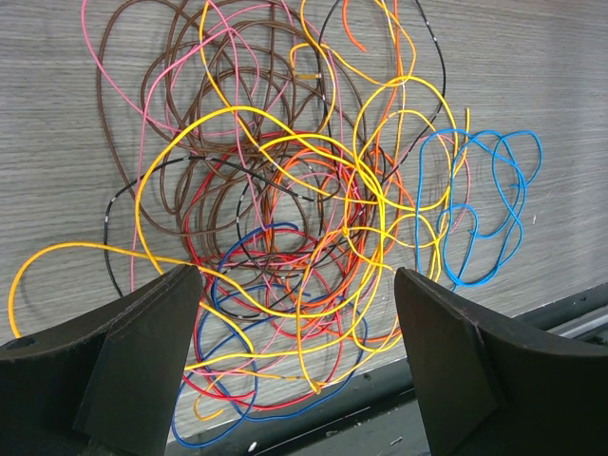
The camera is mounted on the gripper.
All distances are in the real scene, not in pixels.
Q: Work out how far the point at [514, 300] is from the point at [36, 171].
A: ~40.1 cm
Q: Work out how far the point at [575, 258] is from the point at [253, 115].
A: ~39.2 cm
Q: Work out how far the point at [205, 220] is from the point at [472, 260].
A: ~23.9 cm
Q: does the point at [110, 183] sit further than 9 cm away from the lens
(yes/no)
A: Yes
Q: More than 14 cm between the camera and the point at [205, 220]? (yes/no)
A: Yes
